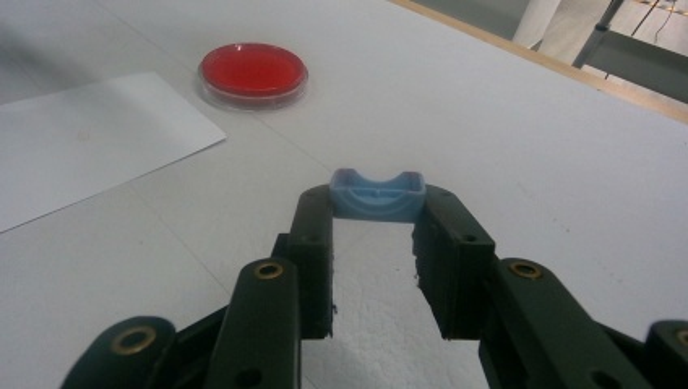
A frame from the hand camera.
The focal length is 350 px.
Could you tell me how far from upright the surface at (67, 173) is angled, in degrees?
89 deg.

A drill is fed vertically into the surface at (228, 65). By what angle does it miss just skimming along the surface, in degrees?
87 deg.

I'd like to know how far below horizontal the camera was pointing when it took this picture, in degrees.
46 deg.

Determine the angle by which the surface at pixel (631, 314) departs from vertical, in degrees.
90 deg.

